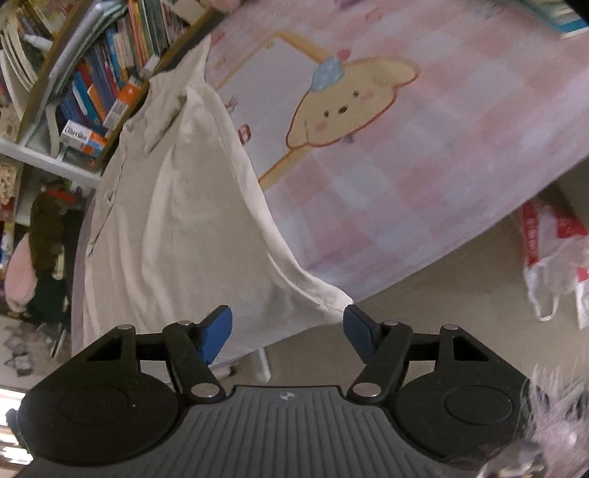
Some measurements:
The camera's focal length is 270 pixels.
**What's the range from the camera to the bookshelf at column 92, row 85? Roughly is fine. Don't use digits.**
Fifty-one centimetres.

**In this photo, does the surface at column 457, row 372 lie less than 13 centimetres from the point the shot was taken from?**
Yes.

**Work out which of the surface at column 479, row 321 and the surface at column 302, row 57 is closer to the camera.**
The surface at column 302, row 57.

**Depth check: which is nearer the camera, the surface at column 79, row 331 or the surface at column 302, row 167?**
The surface at column 302, row 167.

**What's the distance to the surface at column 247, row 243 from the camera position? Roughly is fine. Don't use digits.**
Eighteen centimetres.

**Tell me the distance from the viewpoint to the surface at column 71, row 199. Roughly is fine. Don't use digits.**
Seventy-one centimetres.

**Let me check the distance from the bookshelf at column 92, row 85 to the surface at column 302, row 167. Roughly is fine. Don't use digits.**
Seventy-three centimetres.

